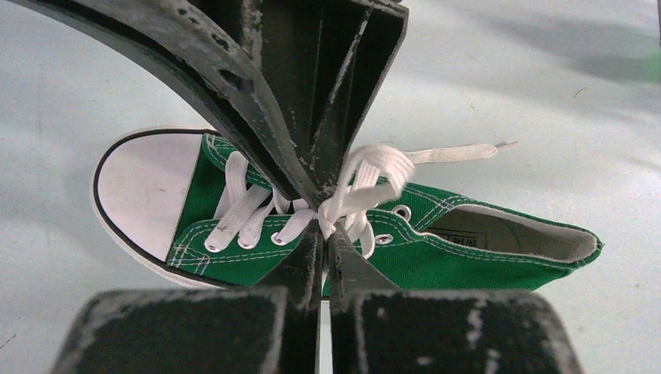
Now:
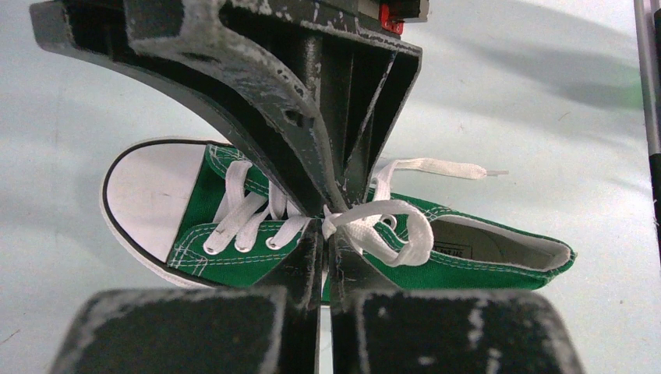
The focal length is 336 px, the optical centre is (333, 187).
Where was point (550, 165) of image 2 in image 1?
[565, 145]
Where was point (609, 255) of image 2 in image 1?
[626, 237]
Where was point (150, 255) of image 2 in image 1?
[148, 254]
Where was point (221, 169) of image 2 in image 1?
[220, 161]
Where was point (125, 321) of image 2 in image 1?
on the gripper
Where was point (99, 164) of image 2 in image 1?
[88, 157]
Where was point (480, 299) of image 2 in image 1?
on the gripper
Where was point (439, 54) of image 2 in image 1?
[446, 27]
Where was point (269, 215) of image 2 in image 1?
[274, 209]
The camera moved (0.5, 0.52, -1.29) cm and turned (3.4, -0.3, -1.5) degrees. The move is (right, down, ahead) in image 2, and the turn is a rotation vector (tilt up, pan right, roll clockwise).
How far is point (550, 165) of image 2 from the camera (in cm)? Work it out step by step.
Same point in image 1: (565, 145)
Lens distortion: small
Corrected for the turn = (565, 145) rotated by (-3.4, 0.3, 1.5) degrees = (567, 171)
Parallax in x = 567 − 550 = 17 px
Pixels from centre = 567 − 333 = 234 px
Depth = (focal length × move right − pixels from centre × move ahead) ÷ parallax = (336 × 0.5 − 234 × (-1.29)) ÷ 17 = (168 − (-301.86)) ÷ 17 = 469.86 ÷ 17 = 27.6 cm
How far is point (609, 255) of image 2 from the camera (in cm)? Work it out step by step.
Same point in image 1: (626, 237)
Lens distortion: small
Corrected for the turn = (626, 237) rotated by (-3.4, 0.3, 1.5) degrees = (631, 266)
Parallax in x = 631 − 609 = 22 px
Pixels from centre = 631 − 333 = 298 px
Depth = (focal length × move right − pixels from centre × move ahead) ÷ parallax = (336 × 0.5 − 298 × (-1.29)) ÷ 22 = (168 − (-384.42)) ÷ 22 = 552.42 ÷ 22 = 25.1 cm
